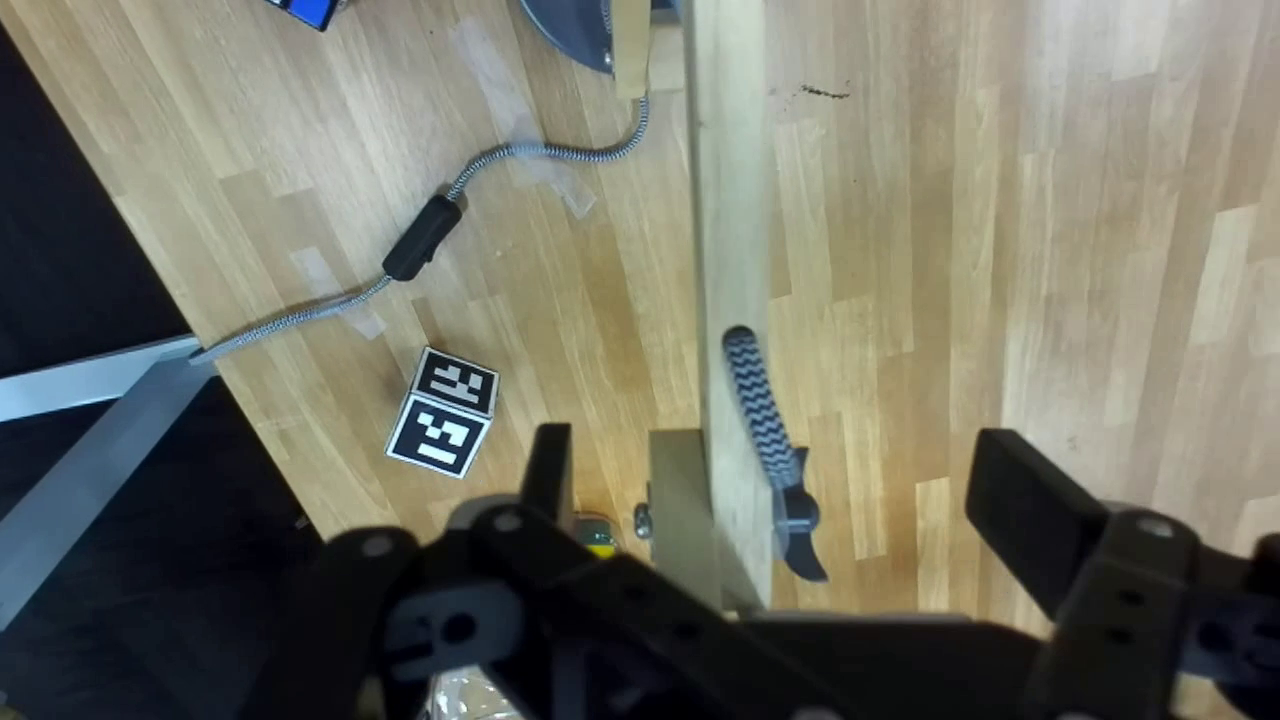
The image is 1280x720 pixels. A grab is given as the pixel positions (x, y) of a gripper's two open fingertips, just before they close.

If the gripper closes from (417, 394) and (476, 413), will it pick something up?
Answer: No

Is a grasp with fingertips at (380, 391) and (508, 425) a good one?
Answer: Yes

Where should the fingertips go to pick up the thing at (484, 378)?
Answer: [[388, 389], [499, 427]]

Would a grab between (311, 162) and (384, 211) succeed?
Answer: No

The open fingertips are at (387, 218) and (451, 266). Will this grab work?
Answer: Yes

